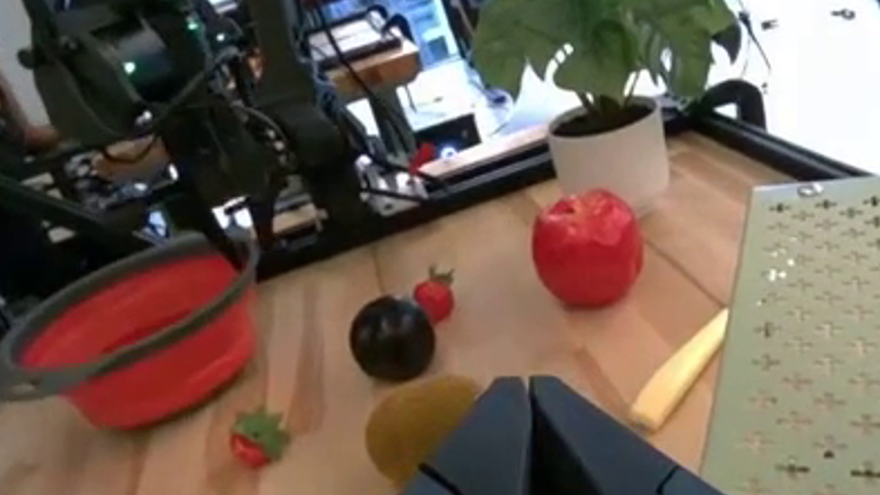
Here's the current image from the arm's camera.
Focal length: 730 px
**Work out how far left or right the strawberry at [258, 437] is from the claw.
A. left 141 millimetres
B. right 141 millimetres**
A. left 141 millimetres

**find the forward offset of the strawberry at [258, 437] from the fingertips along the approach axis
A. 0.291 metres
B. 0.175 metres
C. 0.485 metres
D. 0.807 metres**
A. 0.291 metres

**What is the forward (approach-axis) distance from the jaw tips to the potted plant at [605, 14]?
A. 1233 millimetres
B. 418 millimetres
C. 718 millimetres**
B. 418 millimetres

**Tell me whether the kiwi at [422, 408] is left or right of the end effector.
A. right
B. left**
B. left

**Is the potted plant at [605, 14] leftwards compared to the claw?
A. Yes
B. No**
B. No

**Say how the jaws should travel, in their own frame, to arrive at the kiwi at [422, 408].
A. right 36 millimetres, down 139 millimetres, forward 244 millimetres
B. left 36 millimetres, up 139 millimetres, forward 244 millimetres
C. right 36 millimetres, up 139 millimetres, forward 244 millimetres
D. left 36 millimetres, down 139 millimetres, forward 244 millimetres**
D. left 36 millimetres, down 139 millimetres, forward 244 millimetres

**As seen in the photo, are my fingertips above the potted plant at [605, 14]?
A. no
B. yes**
A. no

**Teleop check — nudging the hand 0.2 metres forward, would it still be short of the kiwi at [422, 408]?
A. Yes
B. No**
A. Yes

